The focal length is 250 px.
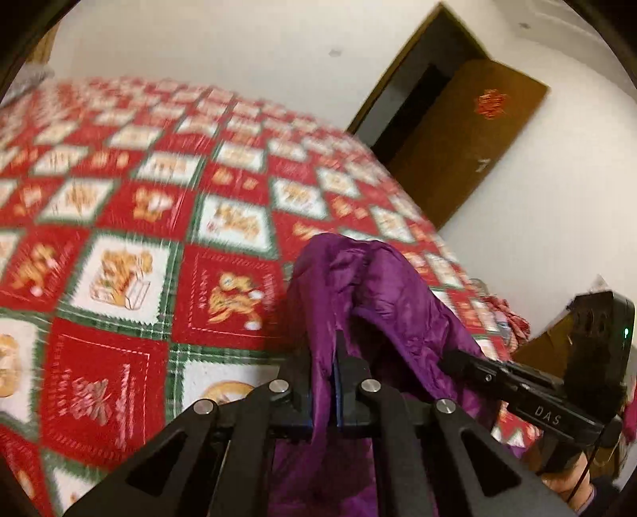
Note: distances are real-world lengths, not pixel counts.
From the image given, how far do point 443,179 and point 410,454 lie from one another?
7.093 feet

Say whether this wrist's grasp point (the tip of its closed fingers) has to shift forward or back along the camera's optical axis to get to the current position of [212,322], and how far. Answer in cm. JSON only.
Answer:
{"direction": "forward", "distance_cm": 3.2}

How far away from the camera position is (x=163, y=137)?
0.918 feet

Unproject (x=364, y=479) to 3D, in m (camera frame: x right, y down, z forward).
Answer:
(0.025, 0.115, 0.102)

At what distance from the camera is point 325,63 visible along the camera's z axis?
3.792 feet

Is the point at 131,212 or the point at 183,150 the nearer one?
the point at 131,212

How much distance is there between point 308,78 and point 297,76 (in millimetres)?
75

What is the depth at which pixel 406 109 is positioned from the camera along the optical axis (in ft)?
8.66

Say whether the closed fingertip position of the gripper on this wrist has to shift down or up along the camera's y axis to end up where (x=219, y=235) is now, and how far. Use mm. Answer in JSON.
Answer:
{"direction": "up", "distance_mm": 73}

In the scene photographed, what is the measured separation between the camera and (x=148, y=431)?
9.4 cm

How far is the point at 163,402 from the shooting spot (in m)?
0.11

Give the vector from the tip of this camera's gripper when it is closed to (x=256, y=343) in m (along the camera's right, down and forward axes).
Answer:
(-0.046, 0.014, 0.040)

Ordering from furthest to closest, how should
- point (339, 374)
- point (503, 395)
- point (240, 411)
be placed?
point (503, 395) > point (339, 374) > point (240, 411)

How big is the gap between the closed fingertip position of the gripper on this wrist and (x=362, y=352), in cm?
3.6

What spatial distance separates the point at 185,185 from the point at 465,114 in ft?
7.35

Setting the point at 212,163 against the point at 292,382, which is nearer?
the point at 292,382

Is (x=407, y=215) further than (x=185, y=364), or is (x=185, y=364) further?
(x=407, y=215)

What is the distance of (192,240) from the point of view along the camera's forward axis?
19.8 centimetres

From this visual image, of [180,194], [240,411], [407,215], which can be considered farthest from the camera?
[407,215]

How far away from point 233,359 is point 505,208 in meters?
1.93

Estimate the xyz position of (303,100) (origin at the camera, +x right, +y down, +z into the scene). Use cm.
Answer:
(-11.9, -117.2, 134.9)

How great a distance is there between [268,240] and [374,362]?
15.8 cm

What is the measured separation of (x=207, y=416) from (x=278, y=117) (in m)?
0.72

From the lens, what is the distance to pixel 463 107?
1.48m

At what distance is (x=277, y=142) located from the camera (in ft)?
1.44

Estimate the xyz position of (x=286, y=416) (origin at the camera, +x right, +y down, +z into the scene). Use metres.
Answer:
(-0.011, 0.046, 0.070)

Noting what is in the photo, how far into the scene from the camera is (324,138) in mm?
613
